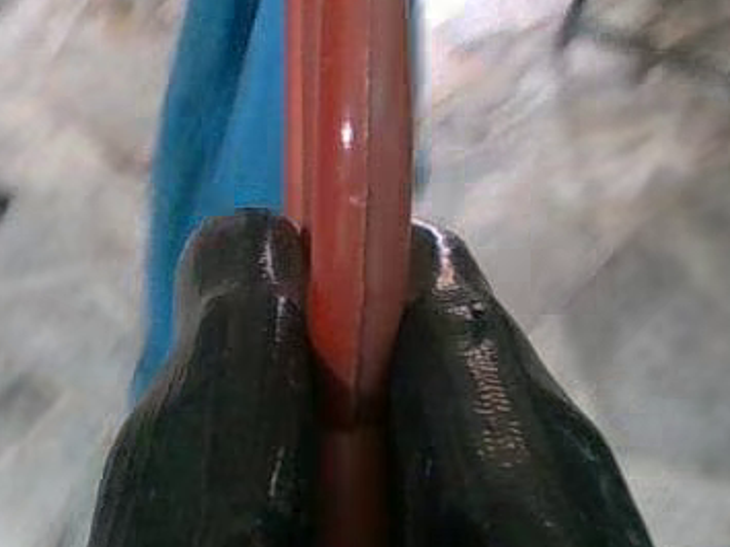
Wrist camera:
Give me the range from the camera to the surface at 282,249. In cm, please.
That's 7.9 cm.
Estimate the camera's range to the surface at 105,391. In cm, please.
It's 84.1 cm away.
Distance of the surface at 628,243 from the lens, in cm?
About 105.9 cm from the camera.
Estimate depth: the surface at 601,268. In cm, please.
Approximately 103.0 cm.
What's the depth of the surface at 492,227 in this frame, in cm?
Its depth is about 103.3 cm.
